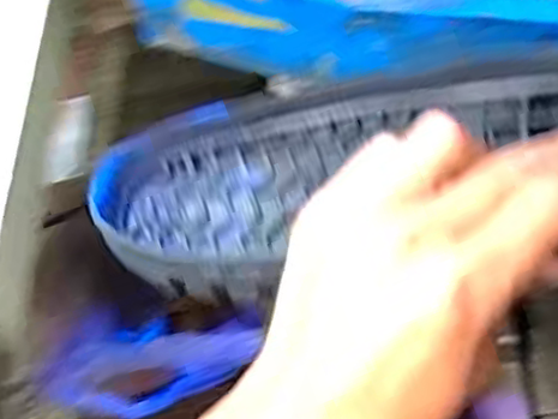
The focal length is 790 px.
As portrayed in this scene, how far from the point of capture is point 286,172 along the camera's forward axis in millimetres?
374

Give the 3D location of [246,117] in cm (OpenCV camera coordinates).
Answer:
(-1.5, -4.7, 40.0)

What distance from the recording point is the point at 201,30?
48.3 centimetres

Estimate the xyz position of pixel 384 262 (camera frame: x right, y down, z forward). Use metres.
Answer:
(0.034, 0.016, 0.249)

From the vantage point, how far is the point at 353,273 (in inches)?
10.13

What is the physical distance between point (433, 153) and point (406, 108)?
11.5 cm

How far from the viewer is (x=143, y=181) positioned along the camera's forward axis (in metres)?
0.390

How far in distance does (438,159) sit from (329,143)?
125 millimetres

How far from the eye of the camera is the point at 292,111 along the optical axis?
39.5 cm

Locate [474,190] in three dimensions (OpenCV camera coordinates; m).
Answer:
(0.065, -0.006, 0.255)

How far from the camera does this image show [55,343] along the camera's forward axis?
34.15 inches

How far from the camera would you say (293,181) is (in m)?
0.368

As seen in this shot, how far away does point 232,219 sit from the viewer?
1.200 ft

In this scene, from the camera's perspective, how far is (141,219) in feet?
1.237
